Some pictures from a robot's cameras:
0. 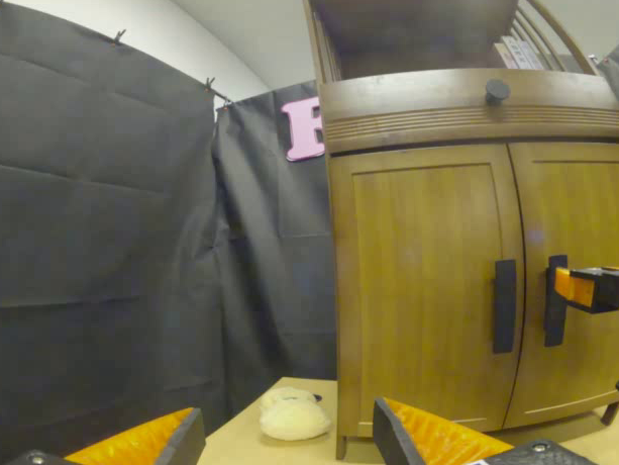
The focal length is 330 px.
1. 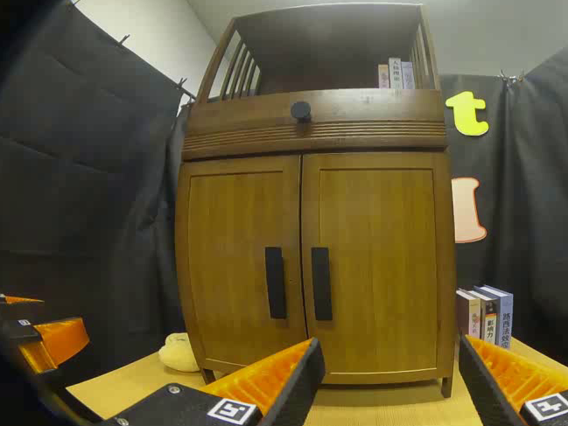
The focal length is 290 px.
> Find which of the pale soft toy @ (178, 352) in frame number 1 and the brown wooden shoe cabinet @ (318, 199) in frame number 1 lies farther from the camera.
The pale soft toy.
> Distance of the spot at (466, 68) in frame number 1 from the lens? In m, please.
Approx. 1.184 m.
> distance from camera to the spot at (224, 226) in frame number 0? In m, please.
Approx. 1.662 m.
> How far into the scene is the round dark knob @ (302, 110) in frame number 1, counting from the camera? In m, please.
Approx. 0.539 m.
